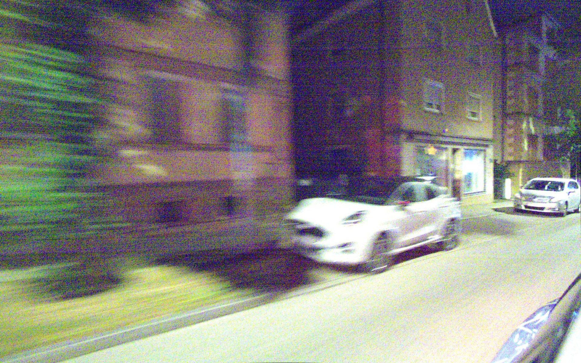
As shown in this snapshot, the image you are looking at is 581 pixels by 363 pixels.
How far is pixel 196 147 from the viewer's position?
714 centimetres

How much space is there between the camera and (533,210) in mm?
14184

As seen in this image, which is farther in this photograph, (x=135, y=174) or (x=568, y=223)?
(x=568, y=223)

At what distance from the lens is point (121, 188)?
6191 millimetres

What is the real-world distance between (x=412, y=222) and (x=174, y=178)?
512 cm

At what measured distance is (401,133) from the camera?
12.3m

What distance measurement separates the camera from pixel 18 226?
9.56 ft

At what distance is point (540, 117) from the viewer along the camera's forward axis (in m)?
22.9

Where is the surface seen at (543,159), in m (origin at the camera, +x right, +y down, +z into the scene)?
(19.90, -1.38, 23.30)

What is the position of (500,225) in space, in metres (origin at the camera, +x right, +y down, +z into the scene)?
(6.91, 1.47, 9.69)

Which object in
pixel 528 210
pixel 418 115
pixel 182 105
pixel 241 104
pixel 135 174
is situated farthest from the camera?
pixel 528 210

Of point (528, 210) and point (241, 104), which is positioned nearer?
point (241, 104)

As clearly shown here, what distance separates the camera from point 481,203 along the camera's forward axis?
53.1 feet

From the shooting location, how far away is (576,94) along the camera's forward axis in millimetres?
21589

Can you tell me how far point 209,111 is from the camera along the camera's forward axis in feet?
24.1

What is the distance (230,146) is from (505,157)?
21.9 metres

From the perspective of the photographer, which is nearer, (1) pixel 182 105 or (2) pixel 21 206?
(2) pixel 21 206

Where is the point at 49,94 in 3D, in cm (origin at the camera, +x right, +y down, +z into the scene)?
(-232, -79, 294)

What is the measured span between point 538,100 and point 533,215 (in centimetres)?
1503

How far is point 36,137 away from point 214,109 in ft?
15.3

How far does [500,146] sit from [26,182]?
26176mm

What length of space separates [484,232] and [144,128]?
914 centimetres

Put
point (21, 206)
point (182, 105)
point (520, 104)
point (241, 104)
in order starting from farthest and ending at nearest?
point (520, 104) > point (182, 105) > point (241, 104) > point (21, 206)
